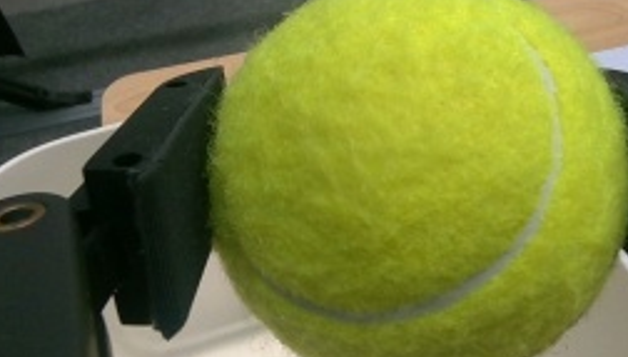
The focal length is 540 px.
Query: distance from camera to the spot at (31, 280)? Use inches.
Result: 2.6in
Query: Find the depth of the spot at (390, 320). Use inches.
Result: 2.9in
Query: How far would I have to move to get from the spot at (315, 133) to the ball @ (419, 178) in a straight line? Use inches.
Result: 0.6in
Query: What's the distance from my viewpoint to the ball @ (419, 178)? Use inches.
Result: 2.8in
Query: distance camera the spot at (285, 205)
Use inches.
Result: 3.1in
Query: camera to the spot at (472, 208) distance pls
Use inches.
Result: 2.7in
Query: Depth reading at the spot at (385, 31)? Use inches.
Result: 3.0in
